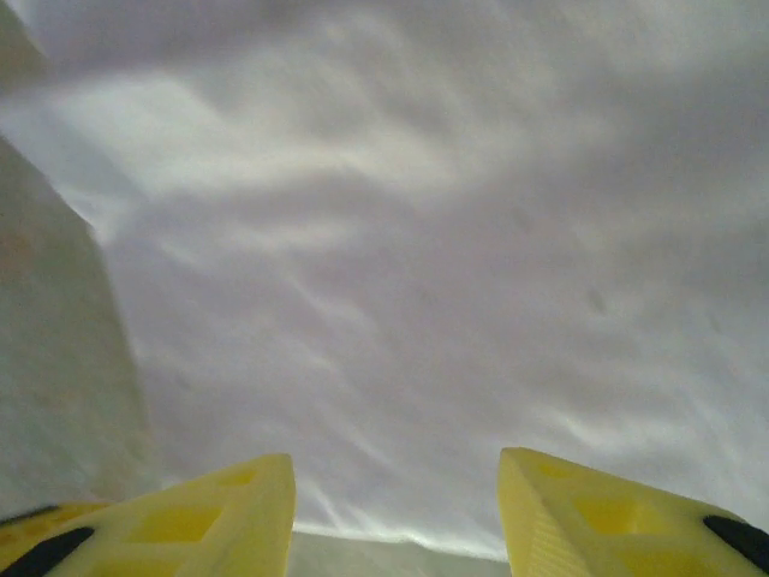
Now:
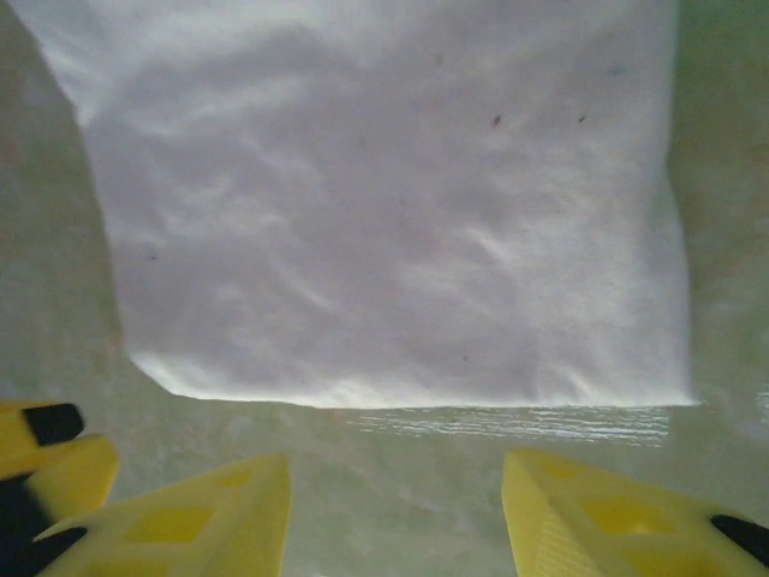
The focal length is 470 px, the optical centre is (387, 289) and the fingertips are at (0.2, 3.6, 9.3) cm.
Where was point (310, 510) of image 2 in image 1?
out of view
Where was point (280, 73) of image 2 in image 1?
[325, 215]
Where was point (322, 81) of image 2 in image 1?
[375, 225]
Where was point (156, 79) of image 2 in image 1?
[182, 207]
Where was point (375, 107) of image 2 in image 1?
[440, 263]
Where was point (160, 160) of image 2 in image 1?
[190, 287]
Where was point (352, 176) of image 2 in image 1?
[412, 330]
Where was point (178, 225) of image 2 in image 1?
[212, 353]
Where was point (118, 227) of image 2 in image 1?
[145, 346]
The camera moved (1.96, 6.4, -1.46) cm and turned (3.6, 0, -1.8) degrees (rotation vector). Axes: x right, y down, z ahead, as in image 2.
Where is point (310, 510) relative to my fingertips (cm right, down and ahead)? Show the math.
Match in image 1: out of view, so can't triangulate
Depth by eye ≈ 25.3 cm
Right of the camera = (x - centre x) * depth / focal length = (310 - 387) * 25.3 / 470 = -4.1 cm
Down from the camera = (y - centre y) * depth / focal length = (510 - 289) * 25.3 / 470 = 11.9 cm
From the fingertips = (right, down, depth) - fingertips = (-4.1, 11.9, 25.3) - (0.2, 3.6, 9.3) = (-4.3, 8.3, 16.0) cm
If I closed now, would that point be between the fingertips? no
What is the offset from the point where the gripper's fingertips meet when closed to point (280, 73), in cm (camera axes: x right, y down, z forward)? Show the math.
Match in image 1: (325, 215)
Lens distortion: small
Without the rotation = (325, 215) rotated by (-3.6, 0, 1.8) degrees = (327, 243)
Parallax in y = 243 - 73 = 170 px
Pixels from centre = 243 - 289 = -46 px
Depth = (focal length * move down - pixels from centre * move ahead) / parallax = (470 * 6.4 - (-46) * (-1.46)) / 170 = (3008 - 67.16) / 170 = 2940.84 / 170 = 17.3 cm
Right of the camera = (x - centre x) * depth / focal length = (280 - 387) * 17.3 / 470 = -3.9 cm
Down from the camera = (y - centre y) * depth / focal length = (73 - 289) * 17.3 / 470 = -8.0 cm
From the fingertips = (right, down, depth) - fingertips = (-3.9, -8.0, 17.3) - (0.2, 3.6, 9.3) = (-4.1, -11.6, 8.0) cm
If I closed now, would that point be between the fingertips? no
